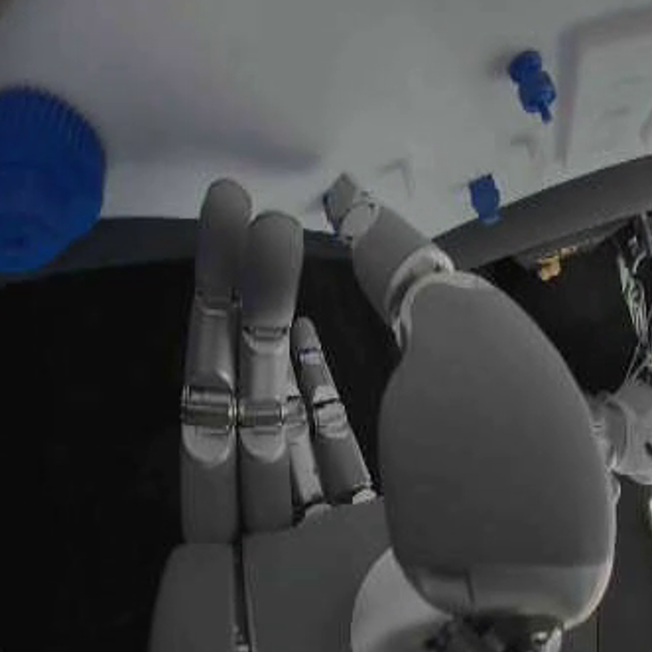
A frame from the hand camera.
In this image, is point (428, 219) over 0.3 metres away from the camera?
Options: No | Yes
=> No
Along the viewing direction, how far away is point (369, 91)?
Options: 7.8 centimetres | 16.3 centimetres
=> 7.8 centimetres
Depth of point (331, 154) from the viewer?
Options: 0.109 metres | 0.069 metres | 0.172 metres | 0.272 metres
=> 0.109 metres
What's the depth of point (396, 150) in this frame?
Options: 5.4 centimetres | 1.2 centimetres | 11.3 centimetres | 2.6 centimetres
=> 11.3 centimetres
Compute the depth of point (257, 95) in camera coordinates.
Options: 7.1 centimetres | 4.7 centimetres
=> 7.1 centimetres
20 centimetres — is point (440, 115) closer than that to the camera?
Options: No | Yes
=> Yes
